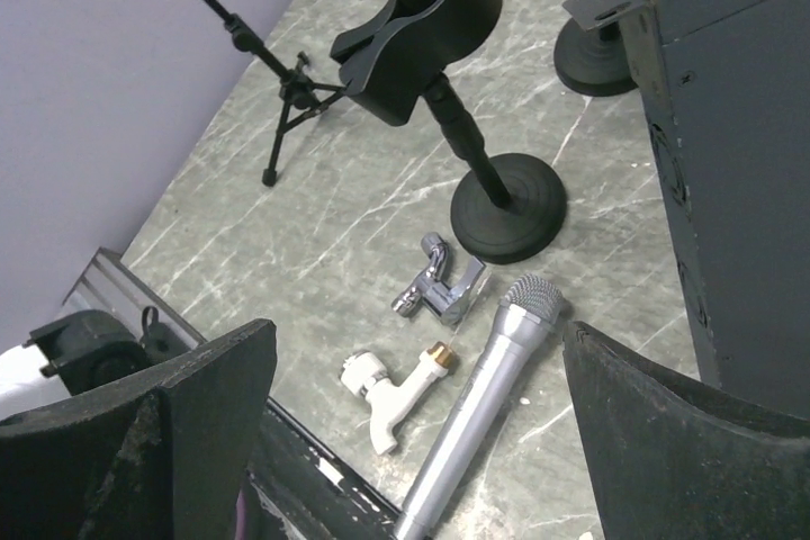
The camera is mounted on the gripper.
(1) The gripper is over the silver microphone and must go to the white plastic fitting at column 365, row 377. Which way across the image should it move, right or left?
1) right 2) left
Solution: 2
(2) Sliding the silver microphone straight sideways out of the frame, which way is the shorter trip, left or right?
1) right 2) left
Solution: 1
